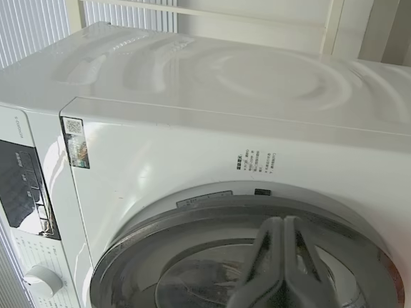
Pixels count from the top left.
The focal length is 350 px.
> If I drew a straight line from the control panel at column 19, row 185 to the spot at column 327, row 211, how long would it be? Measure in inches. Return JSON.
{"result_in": 16.5}
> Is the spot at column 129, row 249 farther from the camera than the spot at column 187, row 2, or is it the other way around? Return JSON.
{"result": "spot at column 187, row 2"}
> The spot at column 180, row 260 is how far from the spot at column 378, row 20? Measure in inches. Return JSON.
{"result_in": 46.3}
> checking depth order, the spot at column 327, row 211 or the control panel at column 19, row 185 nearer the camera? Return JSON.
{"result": "spot at column 327, row 211"}
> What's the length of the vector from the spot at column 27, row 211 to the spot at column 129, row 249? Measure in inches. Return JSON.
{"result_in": 6.8}
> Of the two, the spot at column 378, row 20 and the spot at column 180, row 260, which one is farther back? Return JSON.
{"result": "spot at column 378, row 20"}
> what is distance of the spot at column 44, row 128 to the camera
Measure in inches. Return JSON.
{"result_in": 18.9}
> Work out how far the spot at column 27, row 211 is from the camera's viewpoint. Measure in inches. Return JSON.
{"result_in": 21.5}
